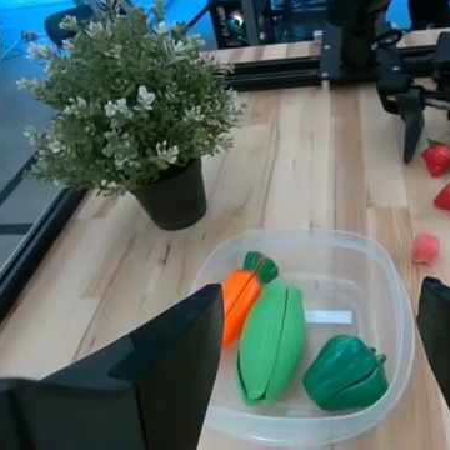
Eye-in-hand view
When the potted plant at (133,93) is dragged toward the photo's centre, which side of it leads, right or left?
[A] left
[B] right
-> [B] right
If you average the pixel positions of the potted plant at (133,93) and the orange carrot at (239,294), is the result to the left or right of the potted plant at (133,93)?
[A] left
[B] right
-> [B] right
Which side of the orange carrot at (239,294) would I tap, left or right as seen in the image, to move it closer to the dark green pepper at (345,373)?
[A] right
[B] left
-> [B] left
